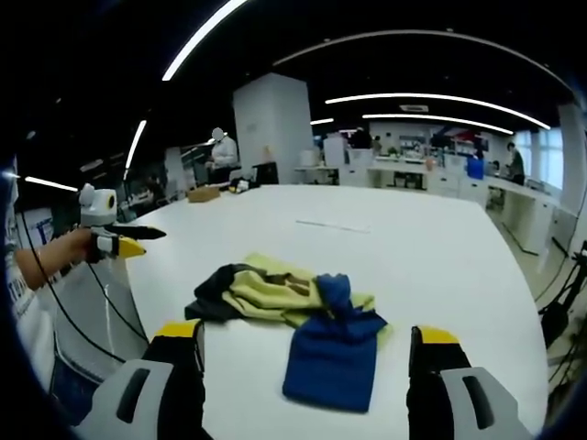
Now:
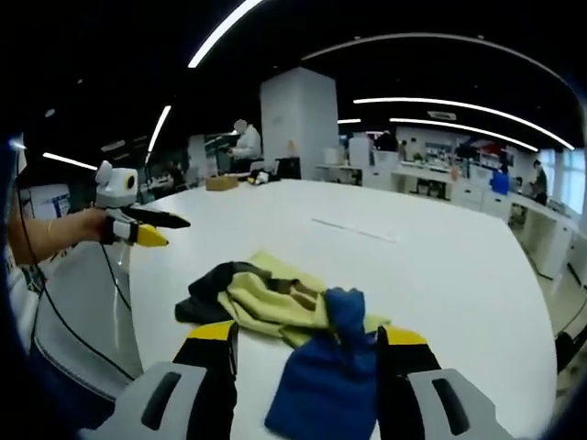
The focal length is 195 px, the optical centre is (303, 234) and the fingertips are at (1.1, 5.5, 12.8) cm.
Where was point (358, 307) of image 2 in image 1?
[343, 287]
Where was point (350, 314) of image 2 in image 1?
[338, 293]
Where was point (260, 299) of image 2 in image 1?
[261, 291]
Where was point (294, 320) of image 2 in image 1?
[294, 303]
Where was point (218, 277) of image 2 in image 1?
[221, 278]
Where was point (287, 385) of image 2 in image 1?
[296, 357]
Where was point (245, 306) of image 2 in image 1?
[249, 299]
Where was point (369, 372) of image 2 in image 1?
[361, 337]
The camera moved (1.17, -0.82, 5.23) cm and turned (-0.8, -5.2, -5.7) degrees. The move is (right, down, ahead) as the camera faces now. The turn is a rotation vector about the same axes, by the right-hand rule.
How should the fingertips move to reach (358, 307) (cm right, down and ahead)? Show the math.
Same point in image 1: (343, 287)
Lens distortion: too large to triangulate
Depth ≈ 20.6 cm
Right of the camera ≈ 6.3 cm
Down from the camera ≈ 8.3 cm
Offset = (right, down, depth) − fingertips = (6.3, 8.3, 20.6) − (1.1, 5.5, 12.8) = (5.2, 2.8, 7.8) cm
Between the fingers? no
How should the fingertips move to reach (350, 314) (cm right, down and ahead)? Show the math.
Same point in image 1: (338, 293)
Lens distortion: too large to triangulate
Depth ≈ 20.1 cm
Right of the camera ≈ 5.4 cm
Down from the camera ≈ 9.0 cm
Offset = (right, down, depth) − fingertips = (5.4, 9.0, 20.1) − (1.1, 5.5, 12.8) = (4.3, 3.5, 7.3) cm
Between the fingers? no
